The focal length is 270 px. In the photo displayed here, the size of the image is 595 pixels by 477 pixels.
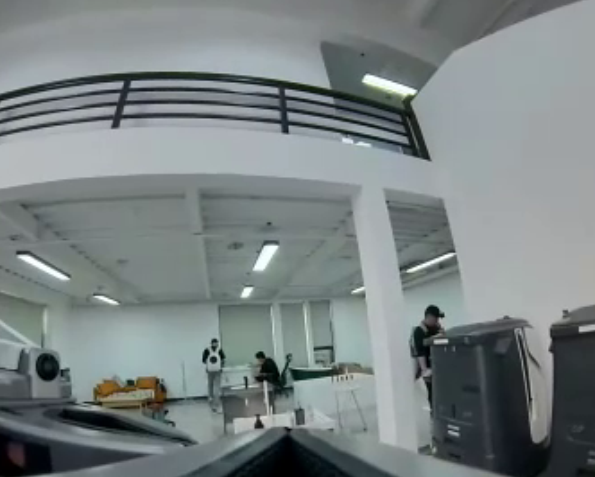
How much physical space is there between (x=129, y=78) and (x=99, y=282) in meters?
3.570

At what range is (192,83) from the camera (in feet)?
7.534

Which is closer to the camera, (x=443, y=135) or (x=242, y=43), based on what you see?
(x=443, y=135)

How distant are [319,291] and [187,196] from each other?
3969 millimetres

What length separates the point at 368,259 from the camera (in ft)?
6.970

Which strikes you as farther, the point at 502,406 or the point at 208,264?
the point at 208,264

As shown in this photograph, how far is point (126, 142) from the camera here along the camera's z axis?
1763 mm

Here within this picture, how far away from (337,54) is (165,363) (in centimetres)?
645.4

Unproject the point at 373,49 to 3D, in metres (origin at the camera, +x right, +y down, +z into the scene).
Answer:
(1.058, -2.713, 3.543)

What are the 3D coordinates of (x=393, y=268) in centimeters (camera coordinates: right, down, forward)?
(75.0, 21.7, 205.0)

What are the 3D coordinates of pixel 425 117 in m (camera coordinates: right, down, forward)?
(1.364, -1.344, 2.763)

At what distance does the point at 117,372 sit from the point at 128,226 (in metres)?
4.095

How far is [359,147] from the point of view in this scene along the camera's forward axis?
7.694ft

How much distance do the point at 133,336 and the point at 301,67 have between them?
18.946ft

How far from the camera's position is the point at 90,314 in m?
4.906

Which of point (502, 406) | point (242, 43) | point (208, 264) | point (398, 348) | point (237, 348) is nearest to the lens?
point (502, 406)

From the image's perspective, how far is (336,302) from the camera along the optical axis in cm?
577.8

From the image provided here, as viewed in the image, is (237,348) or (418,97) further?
(237,348)

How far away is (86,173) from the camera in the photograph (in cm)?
162.6

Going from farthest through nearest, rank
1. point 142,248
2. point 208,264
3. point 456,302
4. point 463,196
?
point 456,302 > point 208,264 > point 142,248 > point 463,196

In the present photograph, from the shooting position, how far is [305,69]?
9.699 ft

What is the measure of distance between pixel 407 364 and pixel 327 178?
154.9 cm

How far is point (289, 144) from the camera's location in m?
2.133
